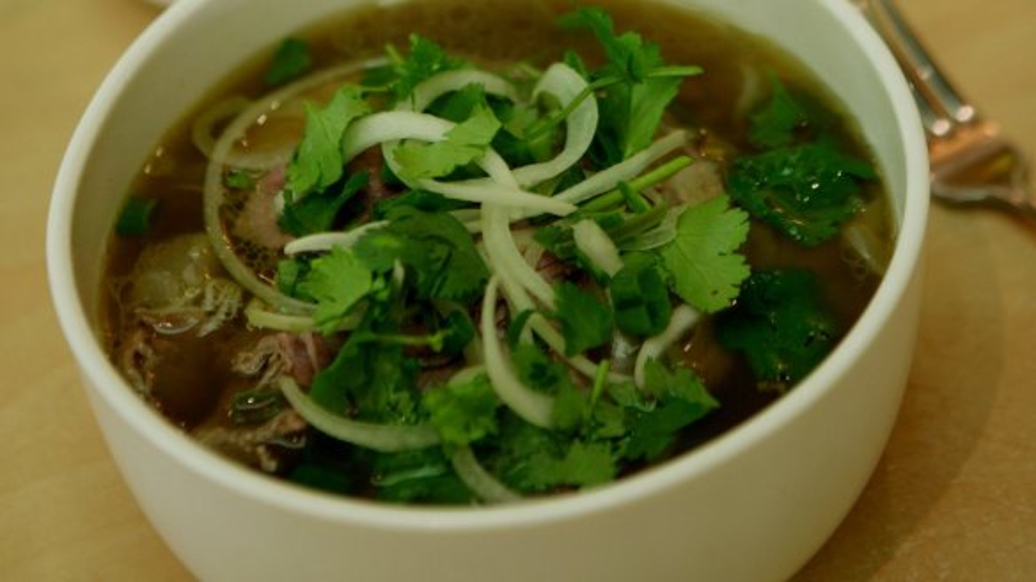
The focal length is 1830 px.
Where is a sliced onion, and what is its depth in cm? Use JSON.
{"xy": [357, 426], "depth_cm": 36.8}
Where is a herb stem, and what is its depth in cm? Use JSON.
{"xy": [637, 185], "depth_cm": 40.0}
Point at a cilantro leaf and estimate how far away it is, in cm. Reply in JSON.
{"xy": [627, 86], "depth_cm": 41.8}
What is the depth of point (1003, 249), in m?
0.456
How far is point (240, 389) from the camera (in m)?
0.394
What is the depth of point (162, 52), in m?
0.424
